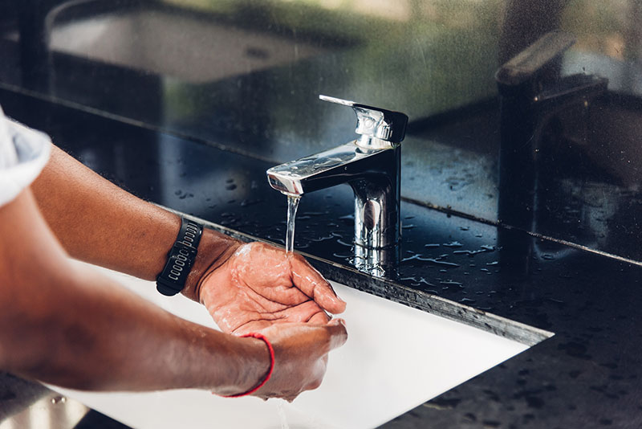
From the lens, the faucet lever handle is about 1.32 m away.
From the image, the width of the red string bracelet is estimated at 0.05 m.
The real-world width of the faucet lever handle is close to 0.04 m.
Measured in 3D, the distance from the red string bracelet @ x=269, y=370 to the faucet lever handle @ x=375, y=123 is 0.32 m.
